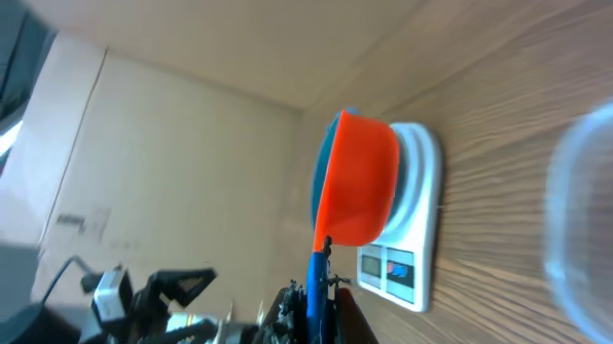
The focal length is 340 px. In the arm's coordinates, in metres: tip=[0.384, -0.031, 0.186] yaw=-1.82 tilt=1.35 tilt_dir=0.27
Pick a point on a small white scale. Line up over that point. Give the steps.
Small white scale: pixel (394, 262)
Where the gripper would land: (606, 336)
Error right in the image ≈ -0.231 m
Error up in the image ≈ 0.119 m
Image right, in the arm's axes = (cos(yaw), sin(yaw)) = (cos(-1.82), sin(-1.82)) = (-0.247, -0.969)
Image up, in the arm's axes = (-sin(yaw), cos(yaw)) = (0.969, -0.247)
Move = error right * image right + error up * image up = -0.231 * (-0.247, -0.969) + 0.119 * (0.969, -0.247) = (0.172, 0.194) m
Target = tip + move = (0.384, -0.031) + (0.172, 0.194) = (0.556, 0.163) m
Distance to move = sqrt(0.172^2 + 0.194^2) = 0.259 m
Lined up to begin with (within 0.02 m)? 0.259 >= 0.02, so no
